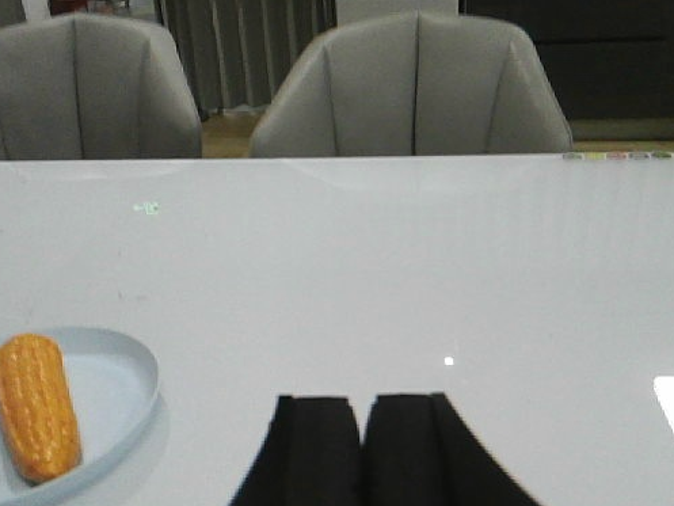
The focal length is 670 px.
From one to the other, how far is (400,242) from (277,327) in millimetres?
184

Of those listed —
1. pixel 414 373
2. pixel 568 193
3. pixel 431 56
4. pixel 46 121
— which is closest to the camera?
pixel 414 373

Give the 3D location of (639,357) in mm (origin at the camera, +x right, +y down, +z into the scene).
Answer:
(216, 74, 473)

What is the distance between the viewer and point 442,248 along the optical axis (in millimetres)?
644

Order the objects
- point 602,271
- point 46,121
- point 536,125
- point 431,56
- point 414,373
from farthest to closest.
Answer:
point 46,121
point 431,56
point 536,125
point 602,271
point 414,373

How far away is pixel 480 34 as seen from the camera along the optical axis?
100.5cm

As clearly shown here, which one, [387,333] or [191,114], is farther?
[191,114]

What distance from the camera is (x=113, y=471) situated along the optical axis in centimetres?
40.2

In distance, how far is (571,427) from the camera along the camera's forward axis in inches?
16.26

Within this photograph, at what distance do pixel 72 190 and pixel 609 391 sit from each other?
2.181 ft

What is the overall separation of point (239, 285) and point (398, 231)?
0.181 m

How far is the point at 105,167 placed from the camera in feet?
2.994

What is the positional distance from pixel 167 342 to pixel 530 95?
0.660 m

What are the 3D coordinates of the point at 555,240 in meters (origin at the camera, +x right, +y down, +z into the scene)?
(0.213, -0.012, 0.648)

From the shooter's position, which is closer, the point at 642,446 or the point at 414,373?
the point at 642,446

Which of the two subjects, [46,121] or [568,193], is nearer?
[568,193]

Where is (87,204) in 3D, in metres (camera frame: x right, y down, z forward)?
(-0.293, -0.057, 0.797)

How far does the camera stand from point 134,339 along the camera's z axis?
1.619 feet

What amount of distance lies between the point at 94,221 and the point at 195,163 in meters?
0.203

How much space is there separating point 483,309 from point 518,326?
0.035 m

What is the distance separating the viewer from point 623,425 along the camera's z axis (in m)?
0.413

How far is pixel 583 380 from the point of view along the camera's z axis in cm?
45.5

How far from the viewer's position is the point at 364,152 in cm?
107.5
